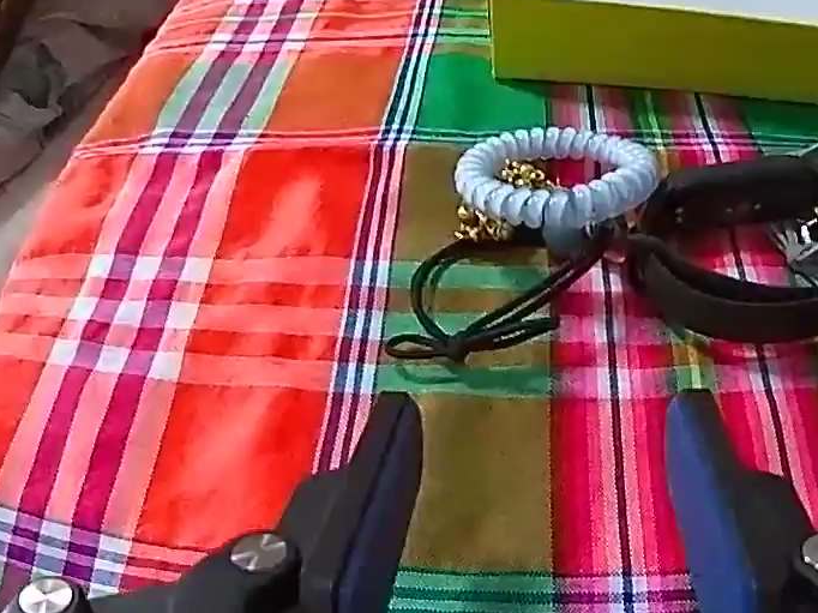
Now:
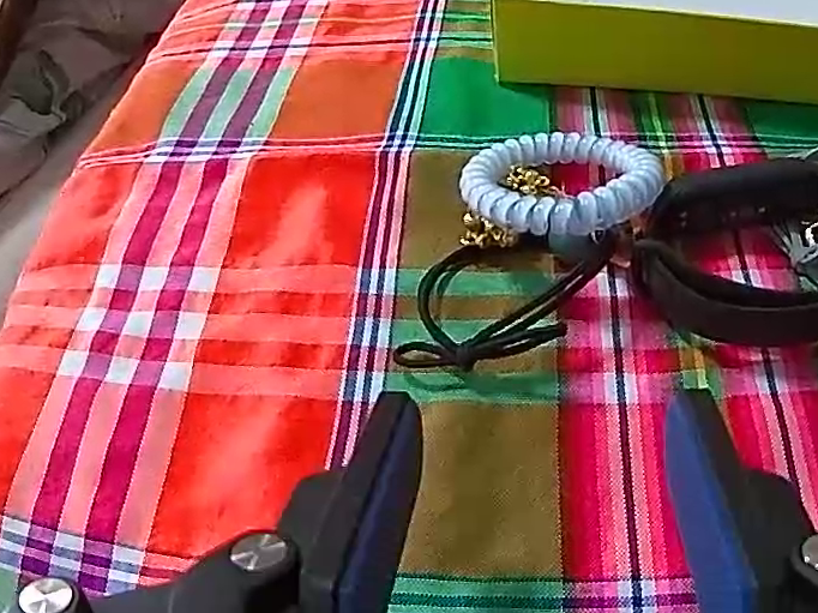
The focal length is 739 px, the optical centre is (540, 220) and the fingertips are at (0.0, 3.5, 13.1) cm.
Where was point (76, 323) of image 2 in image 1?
[67, 312]
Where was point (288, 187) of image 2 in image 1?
[282, 179]
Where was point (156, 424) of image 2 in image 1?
[145, 413]
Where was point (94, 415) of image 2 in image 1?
[83, 404]
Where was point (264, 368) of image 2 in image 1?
[254, 359]
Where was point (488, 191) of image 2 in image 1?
[483, 184]
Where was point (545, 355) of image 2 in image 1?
[537, 349]
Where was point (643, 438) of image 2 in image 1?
[636, 433]
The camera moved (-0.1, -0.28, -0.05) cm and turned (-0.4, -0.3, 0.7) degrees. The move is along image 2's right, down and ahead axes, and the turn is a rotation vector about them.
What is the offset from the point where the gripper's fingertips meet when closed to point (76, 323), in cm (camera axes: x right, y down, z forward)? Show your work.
In image 1: (67, 312)
Lens distortion: large, but it has little effect on this depth
Without the rotation = (67, 312) rotated by (0.4, 0.3, -0.7) degrees = (74, 312)
Disparity in y = 312 - 323 = -11 px
Pixels from centre = 312 - 220 = 92 px
Depth = (focal length * move down - pixels from centre * move ahead) / disparity = (739 * (-0.28) - 92 * (-0.05)) / (-11) = (-206.92 - (-4.6)) / (-11) = -202.32 / (-11) = 18.4 cm
Right of the camera: about -13.6 cm
Down from the camera: about 3.0 cm
Offset = (right, down, depth) - fingertips = (-13.6, 3.0, 18.4) - (0.0, 3.5, 13.1) = (-13.6, -0.5, 5.3) cm
If I closed now, would that point be between the fingertips? no
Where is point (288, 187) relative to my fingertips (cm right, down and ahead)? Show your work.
In image 1: (282, 179)
Lens distortion: small
Without the rotation = (282, 179) rotated by (0.4, 0.3, -0.7) degrees = (286, 177)
Disparity in y = 177 - 187 = -10 px
Pixels from centre = 177 - 220 = -43 px
Depth = (focal length * move down - pixels from centre * move ahead) / disparity = (739 * (-0.28) - (-43) * (-0.05)) / (-10) = (-206.92 - 2.15) / (-10) = -209.07 / (-10) = 20.9 cm
Right of the camera: about -7.4 cm
Down from the camera: about -1.0 cm
Offset = (right, down, depth) - fingertips = (-7.4, -1.0, 20.9) - (0.0, 3.5, 13.1) = (-7.4, -4.5, 7.8) cm
If I closed now, would that point be between the fingertips? no
